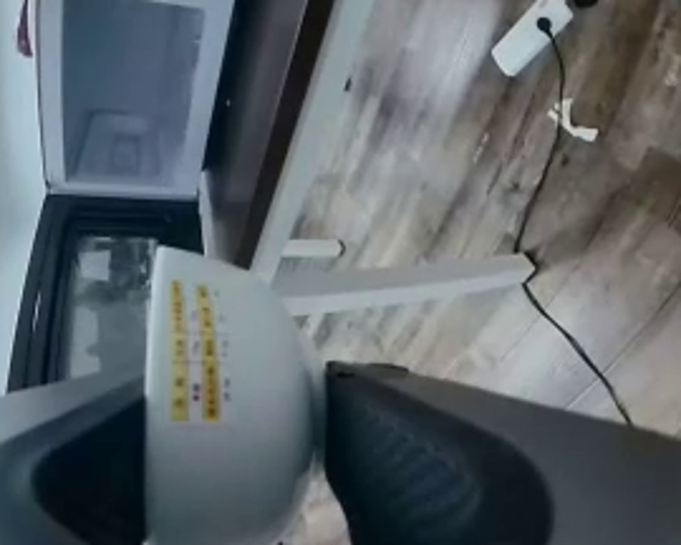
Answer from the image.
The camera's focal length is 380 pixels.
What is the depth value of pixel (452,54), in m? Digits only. 1.021
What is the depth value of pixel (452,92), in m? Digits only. 1.051
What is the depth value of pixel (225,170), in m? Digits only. 0.458
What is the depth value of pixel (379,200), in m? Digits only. 1.411
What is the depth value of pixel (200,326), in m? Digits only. 0.090
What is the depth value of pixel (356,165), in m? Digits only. 1.513
